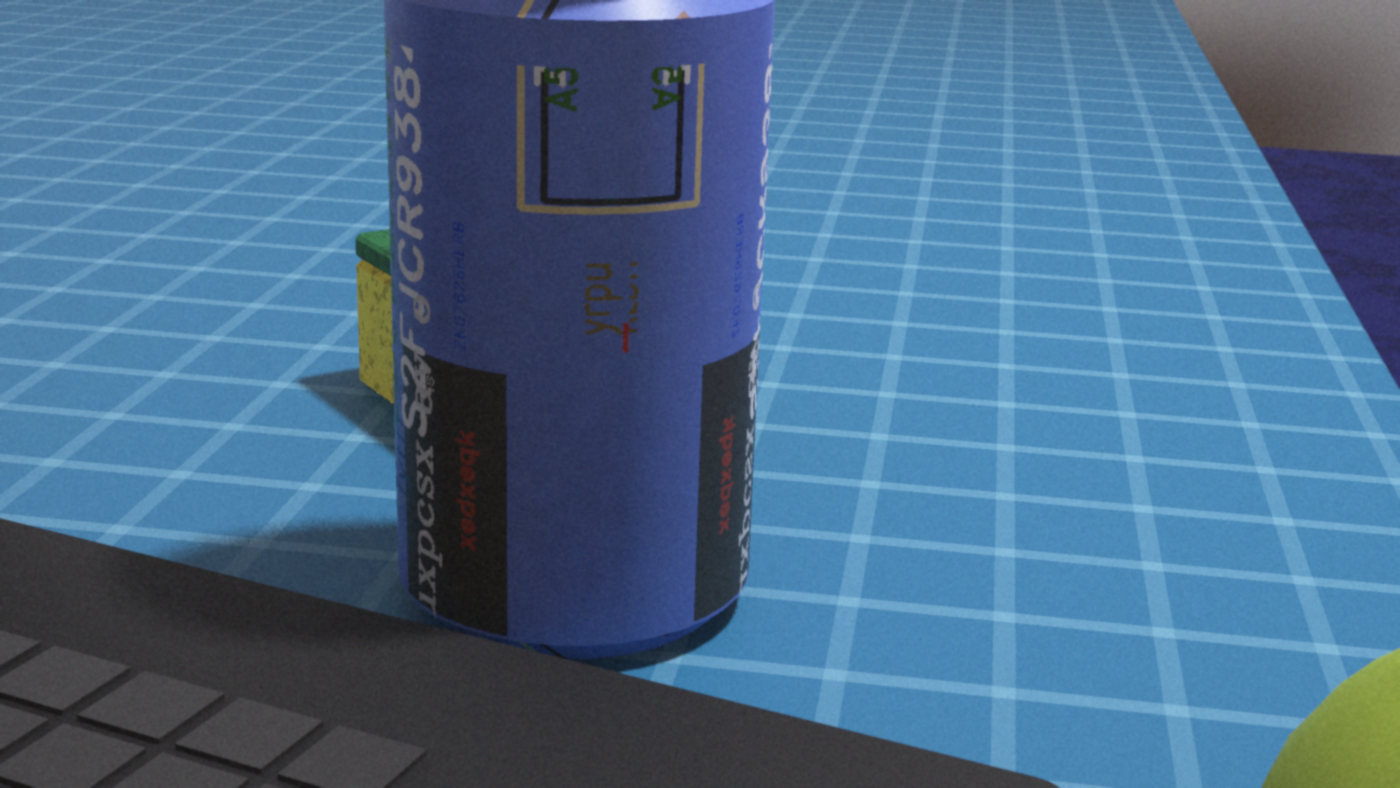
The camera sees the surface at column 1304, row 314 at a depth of fifty-six centimetres.
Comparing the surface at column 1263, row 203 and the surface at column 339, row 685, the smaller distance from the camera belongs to the surface at column 339, row 685.
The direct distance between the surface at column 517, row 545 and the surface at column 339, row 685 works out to four centimetres.
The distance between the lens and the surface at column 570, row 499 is thirty-two centimetres.
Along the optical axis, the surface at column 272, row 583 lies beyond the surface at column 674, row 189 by six centimetres.
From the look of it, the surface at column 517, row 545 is thirty-three centimetres from the camera.
